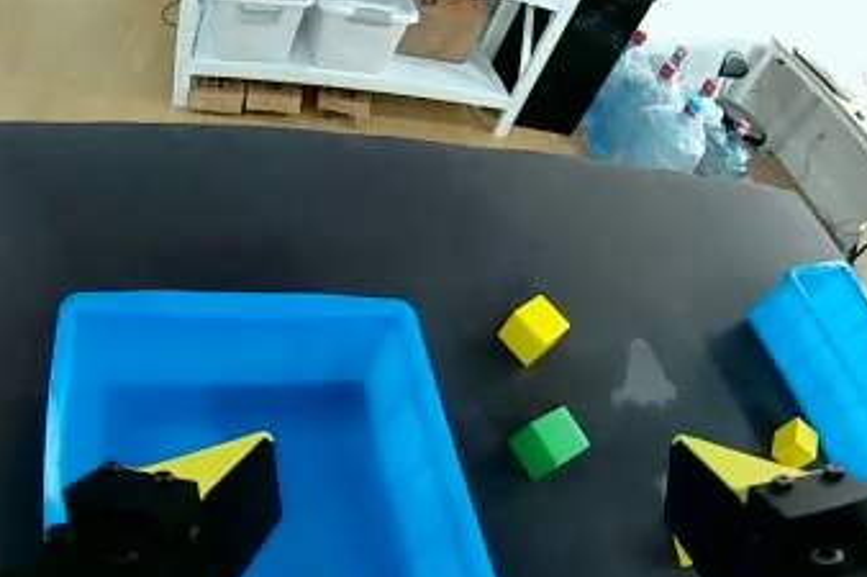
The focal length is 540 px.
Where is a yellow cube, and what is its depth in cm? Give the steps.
Pixel: (532, 329)
Edges: (509, 353), (555, 307)
Apparent size = √((555 − 509)² + (353 − 307)²) = 65 px
Actual size ≈ 4.3 cm
Depth = focal length × actual size ÷ apparent size = 540 × 4.3 ÷ 65 = 35.7 cm
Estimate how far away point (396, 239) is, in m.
0.386
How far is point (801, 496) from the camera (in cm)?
6.7
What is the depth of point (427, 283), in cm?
37.0
